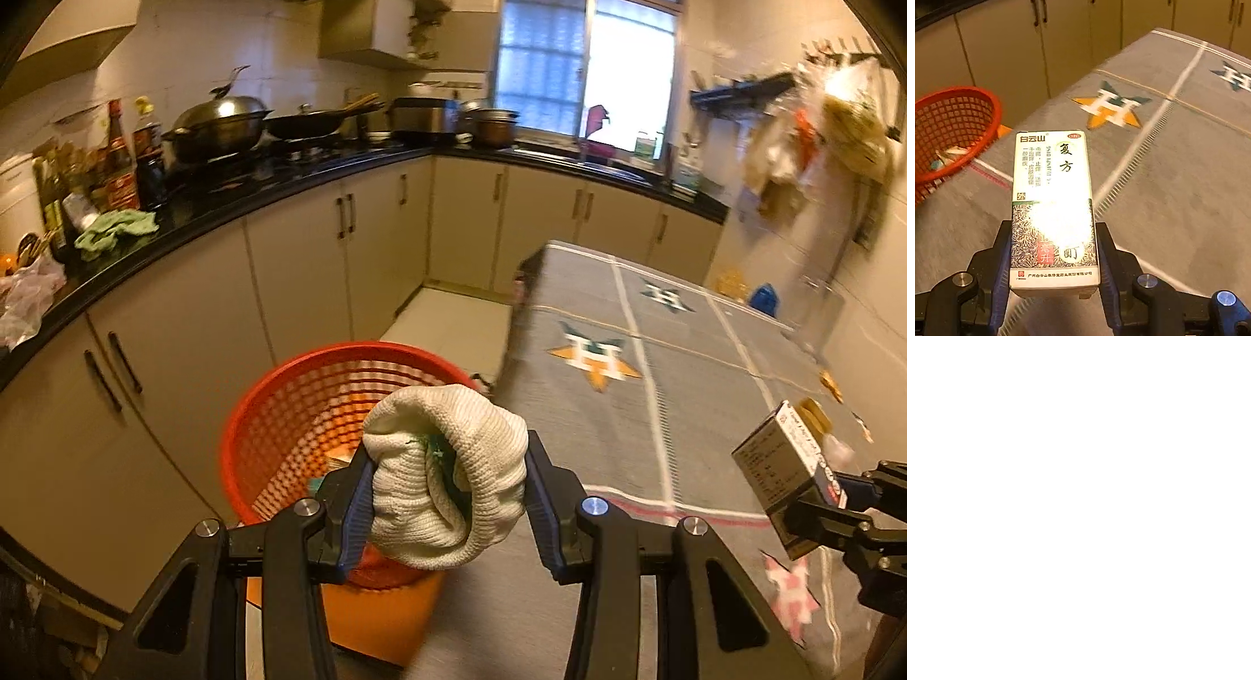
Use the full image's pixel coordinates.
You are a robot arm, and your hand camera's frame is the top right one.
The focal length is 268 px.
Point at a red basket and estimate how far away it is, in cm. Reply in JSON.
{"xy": [952, 137], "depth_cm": 46.3}
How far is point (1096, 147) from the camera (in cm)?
29.5
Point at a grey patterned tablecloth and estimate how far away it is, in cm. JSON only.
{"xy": [1209, 163], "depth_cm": 26.4}
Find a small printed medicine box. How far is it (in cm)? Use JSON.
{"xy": [1054, 207], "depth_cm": 10.8}
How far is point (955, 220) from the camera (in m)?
0.244
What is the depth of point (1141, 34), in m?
1.513
